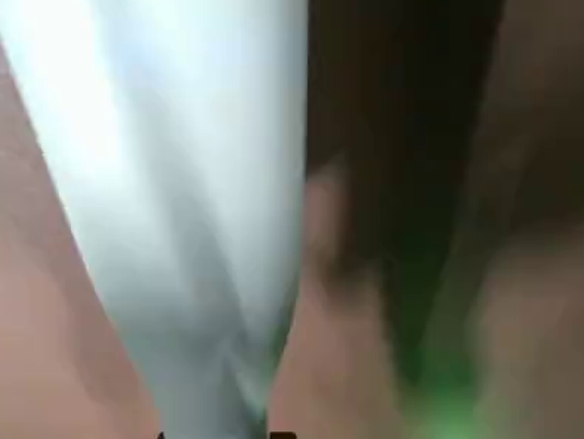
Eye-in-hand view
distance from the brush handle at (172, 195) to the point at (497, 424) is roughly 0.197 metres
Looking at the point at (194, 218) and the point at (528, 178), the one further back is the point at (528, 178).
The depth offset of the point at (373, 9) relative to the brush handle at (172, 195) is 0.032 metres.
From the viewpoint, the point at (426, 300) is farther than the point at (339, 101) by approximately 0.046 metres.
From where the picture was taken, the point at (534, 154) is about 0.142 metres away.
The point at (497, 424) has a depth from the camera of 0.232 metres.
